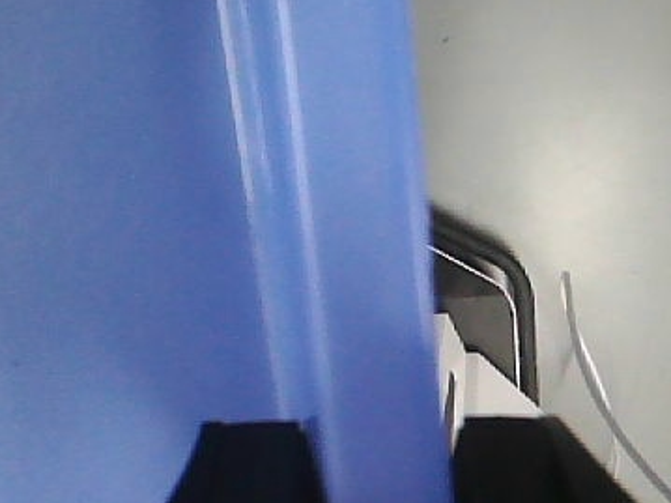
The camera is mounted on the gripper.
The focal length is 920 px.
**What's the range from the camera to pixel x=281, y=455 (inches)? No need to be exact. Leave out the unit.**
4

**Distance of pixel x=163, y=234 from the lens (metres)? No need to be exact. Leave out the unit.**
0.16

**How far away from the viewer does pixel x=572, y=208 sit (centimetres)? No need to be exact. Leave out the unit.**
95

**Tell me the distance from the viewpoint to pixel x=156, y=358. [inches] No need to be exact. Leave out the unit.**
6

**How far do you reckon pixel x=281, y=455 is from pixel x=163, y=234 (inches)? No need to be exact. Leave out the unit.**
3

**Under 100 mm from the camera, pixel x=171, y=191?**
nope

